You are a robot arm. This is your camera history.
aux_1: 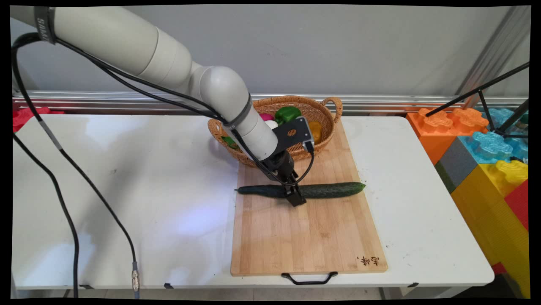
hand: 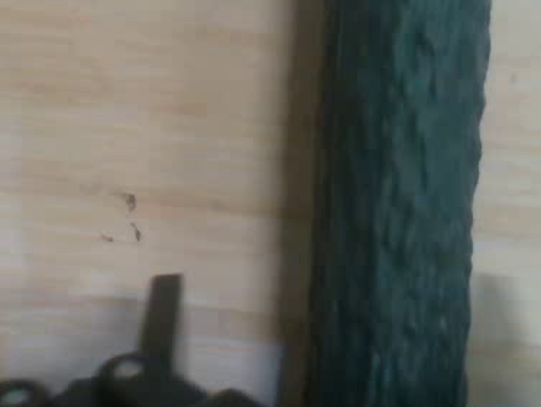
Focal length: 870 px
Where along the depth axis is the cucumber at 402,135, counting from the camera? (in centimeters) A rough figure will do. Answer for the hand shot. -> 18
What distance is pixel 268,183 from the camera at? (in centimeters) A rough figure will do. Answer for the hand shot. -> 23
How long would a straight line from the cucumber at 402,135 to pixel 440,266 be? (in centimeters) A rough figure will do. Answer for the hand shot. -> 3
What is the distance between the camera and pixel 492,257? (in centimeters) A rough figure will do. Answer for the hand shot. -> 23
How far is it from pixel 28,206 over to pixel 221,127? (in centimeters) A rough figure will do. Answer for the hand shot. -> 6
